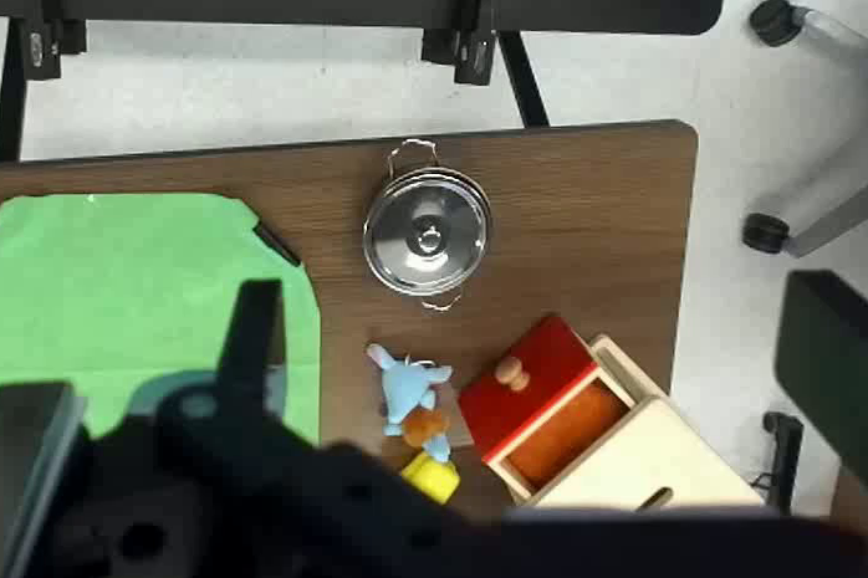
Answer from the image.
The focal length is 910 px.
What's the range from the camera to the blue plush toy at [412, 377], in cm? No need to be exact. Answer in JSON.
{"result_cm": 72}
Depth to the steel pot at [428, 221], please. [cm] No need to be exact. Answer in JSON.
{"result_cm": 67}
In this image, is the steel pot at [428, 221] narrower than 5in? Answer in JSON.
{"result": true}
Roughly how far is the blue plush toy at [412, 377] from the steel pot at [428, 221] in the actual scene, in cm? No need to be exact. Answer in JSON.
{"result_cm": 13}
